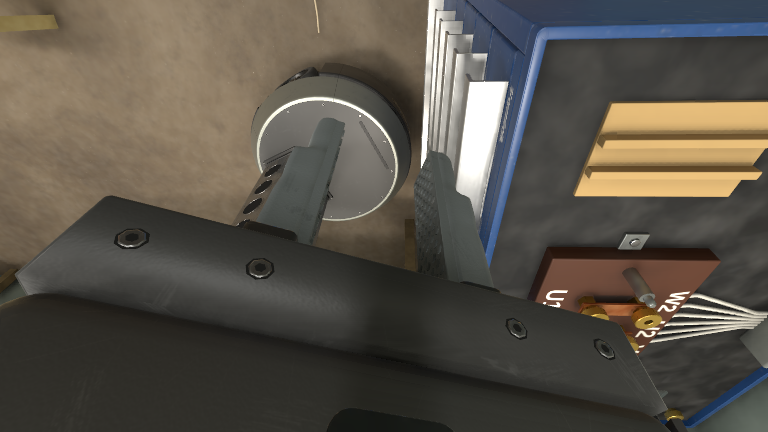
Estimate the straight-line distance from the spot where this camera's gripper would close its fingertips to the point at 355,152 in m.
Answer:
0.972

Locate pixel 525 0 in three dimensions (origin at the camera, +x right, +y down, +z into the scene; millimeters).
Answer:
(135, -206, 323)

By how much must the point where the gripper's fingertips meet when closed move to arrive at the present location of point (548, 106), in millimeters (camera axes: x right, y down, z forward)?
(134, -61, 122)

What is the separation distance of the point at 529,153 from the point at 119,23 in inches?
56.00

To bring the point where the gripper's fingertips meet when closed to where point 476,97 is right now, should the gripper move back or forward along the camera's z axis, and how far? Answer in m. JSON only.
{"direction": "forward", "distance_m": 0.152}

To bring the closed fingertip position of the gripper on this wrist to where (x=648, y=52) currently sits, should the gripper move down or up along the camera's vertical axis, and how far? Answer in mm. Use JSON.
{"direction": "up", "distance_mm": 91}

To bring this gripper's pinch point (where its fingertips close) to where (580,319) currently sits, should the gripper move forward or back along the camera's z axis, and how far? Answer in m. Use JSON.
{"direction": "back", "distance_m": 0.075}

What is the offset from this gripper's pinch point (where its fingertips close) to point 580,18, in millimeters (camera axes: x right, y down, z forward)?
(146, -118, 98)

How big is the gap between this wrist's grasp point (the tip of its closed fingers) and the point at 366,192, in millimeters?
1053

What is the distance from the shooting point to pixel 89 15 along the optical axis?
3.634 feet

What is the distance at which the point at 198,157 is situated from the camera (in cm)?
143.4

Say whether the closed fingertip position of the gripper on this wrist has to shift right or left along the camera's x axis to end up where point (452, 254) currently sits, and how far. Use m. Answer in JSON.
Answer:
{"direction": "right", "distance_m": 0.021}

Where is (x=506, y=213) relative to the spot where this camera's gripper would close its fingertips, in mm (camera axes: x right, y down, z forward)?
(126, 24, 193)

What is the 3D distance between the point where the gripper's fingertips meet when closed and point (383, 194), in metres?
1.054

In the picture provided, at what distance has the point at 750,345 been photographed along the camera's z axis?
1.454 ft

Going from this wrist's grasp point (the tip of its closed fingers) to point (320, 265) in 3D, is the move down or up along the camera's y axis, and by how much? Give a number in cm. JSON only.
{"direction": "down", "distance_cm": 3.6}

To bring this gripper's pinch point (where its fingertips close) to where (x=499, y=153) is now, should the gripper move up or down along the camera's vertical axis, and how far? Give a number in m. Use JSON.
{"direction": "up", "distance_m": 0.032}

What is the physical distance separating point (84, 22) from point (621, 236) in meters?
1.606

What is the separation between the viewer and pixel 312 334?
5.3 cm

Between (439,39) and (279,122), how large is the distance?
66.1 cm
